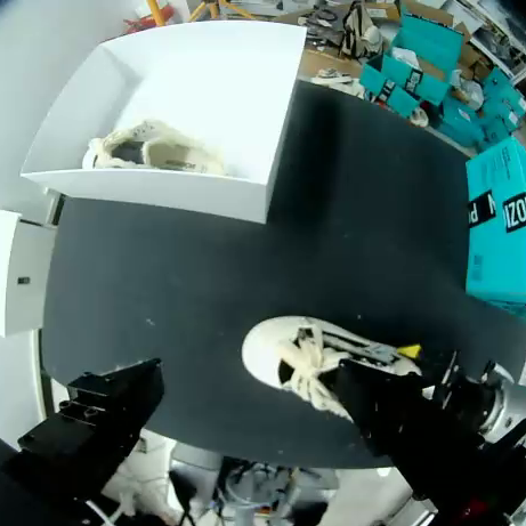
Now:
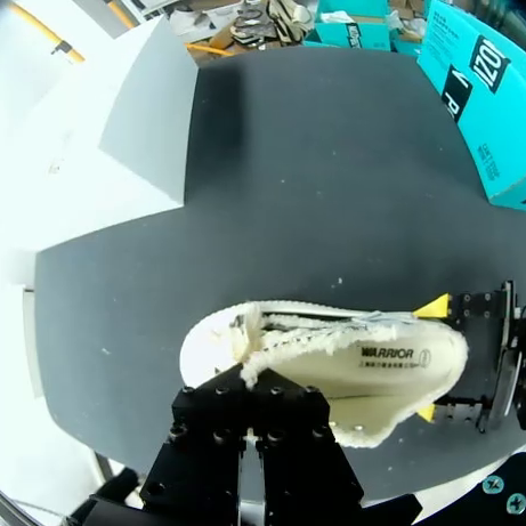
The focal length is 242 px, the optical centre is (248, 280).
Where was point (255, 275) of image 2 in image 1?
[305, 297]
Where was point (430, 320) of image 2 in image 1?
[405, 357]
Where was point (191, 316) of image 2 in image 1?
[247, 314]
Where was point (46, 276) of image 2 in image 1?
[76, 227]
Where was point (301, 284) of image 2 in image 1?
[333, 312]
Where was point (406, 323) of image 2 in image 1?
[393, 356]
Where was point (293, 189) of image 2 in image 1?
[348, 244]
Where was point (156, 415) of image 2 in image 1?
[187, 385]
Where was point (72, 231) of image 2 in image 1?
[135, 199]
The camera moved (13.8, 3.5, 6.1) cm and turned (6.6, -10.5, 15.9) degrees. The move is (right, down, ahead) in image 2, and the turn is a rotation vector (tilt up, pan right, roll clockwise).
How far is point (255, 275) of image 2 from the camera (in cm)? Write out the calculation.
Same point in image 1: (305, 297)
Lens distortion: small
Corrected for the turn = (305, 297) rotated by (-6.6, 10.5, -15.9) degrees = (362, 303)
Parallax in x = 362 − 255 = 107 px
Pixels from centre = 362 − 248 = 114 px
Depth = (focal length × move right − pixels from centre × move ahead) / parallax = (242 × 13.8 − 114 × 6.1) / 107 = (3339.6 − 695.4) / 107 = 2644.2 / 107 = 24.7 cm
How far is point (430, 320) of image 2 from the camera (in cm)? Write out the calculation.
Same point in image 1: (405, 357)
Lens distortion: too large to triangulate
Depth ≈ 16.3 cm
